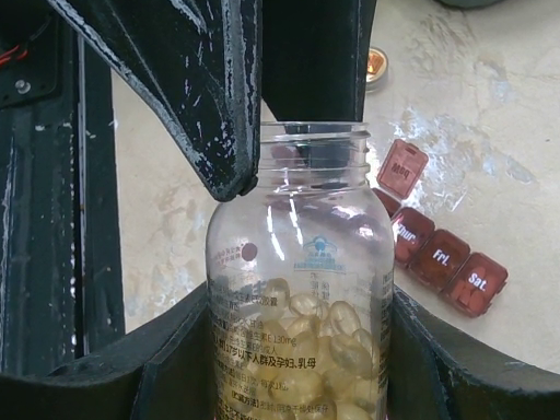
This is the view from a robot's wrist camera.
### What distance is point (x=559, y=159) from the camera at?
Estimated at 32.0 centimetres.

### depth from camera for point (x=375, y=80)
About 37.9 centimetres from the camera.

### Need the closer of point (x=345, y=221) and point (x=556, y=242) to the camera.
I'd say point (x=345, y=221).

